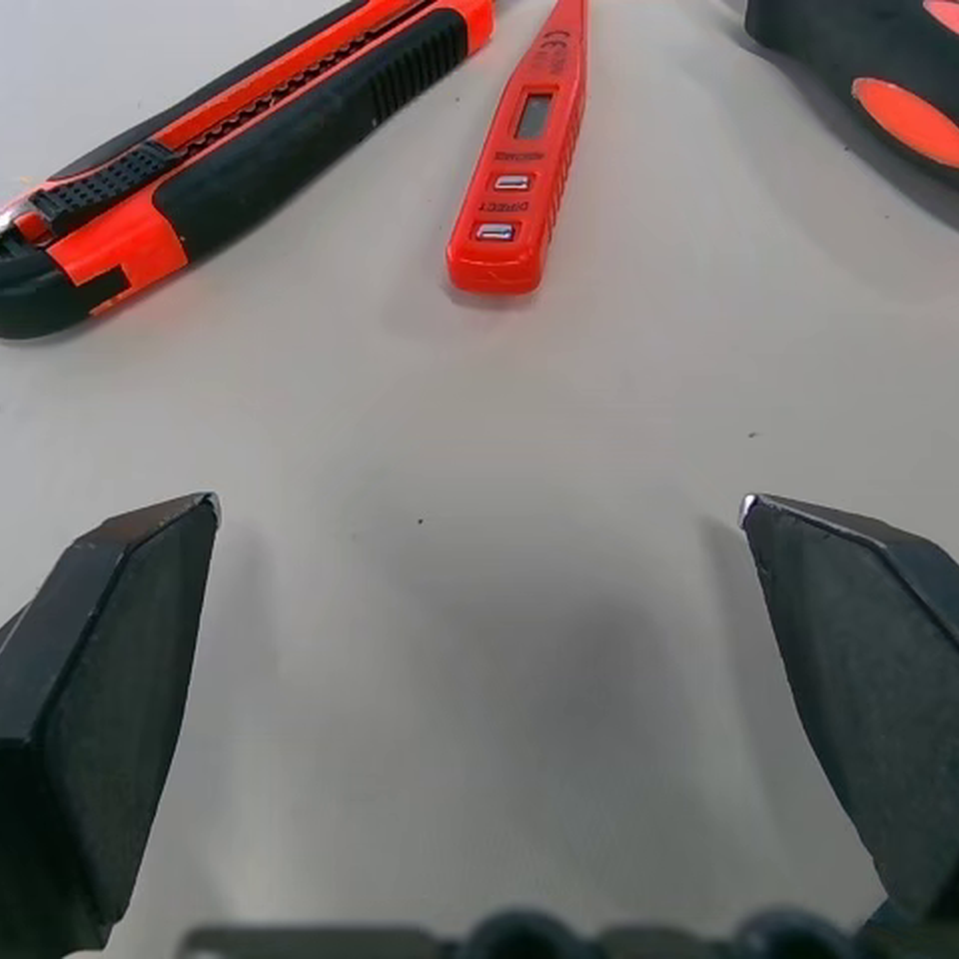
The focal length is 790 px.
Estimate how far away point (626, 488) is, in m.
0.122
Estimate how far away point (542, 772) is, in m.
0.099
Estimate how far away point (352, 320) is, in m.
0.148
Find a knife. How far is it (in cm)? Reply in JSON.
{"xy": [222, 162], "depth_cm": 15.4}
